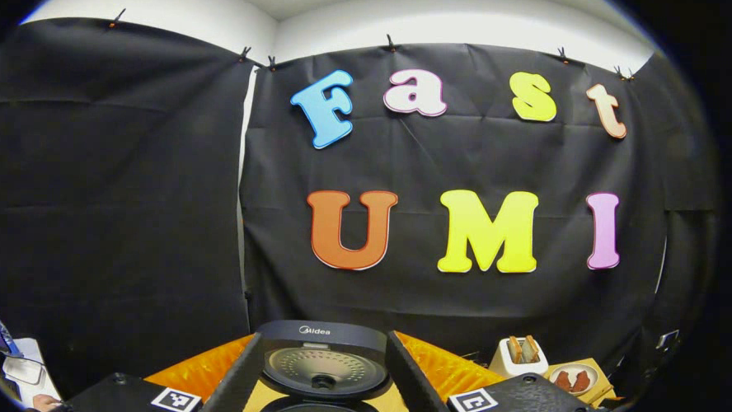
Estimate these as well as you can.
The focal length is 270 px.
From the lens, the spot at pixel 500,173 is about 77.7 cm away.
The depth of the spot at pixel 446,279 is 77.3 cm.
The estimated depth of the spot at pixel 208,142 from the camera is 81.6 cm.
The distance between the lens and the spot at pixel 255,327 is 92.3 cm.
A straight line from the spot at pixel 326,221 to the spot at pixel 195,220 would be 46.6 cm long.
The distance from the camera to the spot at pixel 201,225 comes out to 78.8 cm.
